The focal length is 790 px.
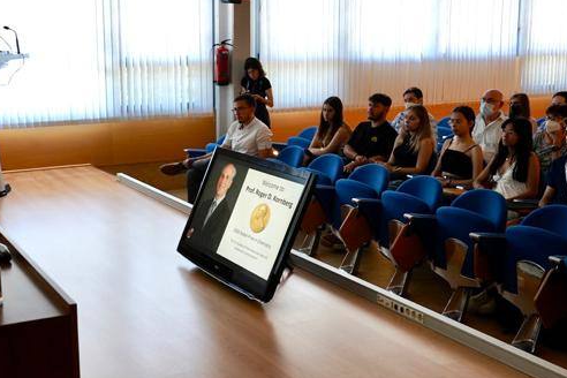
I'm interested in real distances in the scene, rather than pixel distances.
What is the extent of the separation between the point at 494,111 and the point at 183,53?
179 inches

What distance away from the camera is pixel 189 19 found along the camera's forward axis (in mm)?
10892

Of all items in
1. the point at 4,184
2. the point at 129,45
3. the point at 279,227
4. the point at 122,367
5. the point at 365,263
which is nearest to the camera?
the point at 122,367

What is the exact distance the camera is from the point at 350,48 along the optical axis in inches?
486

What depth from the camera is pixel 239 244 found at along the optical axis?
16.8ft

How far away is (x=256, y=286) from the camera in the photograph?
482 centimetres

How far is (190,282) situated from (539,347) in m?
2.21

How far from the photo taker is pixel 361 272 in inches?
248

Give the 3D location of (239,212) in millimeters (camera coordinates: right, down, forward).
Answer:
(-297, 157, 5187)

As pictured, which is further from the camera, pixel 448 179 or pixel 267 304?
pixel 448 179

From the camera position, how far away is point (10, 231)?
22.3 feet

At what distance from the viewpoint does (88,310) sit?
4788 mm

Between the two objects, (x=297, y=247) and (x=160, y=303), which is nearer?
(x=160, y=303)

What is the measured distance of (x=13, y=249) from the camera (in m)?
2.77

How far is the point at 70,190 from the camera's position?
28.6 ft

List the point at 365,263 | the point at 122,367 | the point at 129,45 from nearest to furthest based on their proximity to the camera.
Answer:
the point at 122,367
the point at 365,263
the point at 129,45

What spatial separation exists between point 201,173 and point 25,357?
5.36m

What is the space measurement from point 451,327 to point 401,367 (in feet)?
1.61

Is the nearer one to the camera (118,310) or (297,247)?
(118,310)

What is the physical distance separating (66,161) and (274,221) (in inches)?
252

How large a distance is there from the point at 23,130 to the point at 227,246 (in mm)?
5870

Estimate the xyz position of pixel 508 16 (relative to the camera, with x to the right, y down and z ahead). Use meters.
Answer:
(3.91, -3.00, 13.99)

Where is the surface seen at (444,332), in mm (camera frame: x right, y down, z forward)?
(891, 801, 4457)
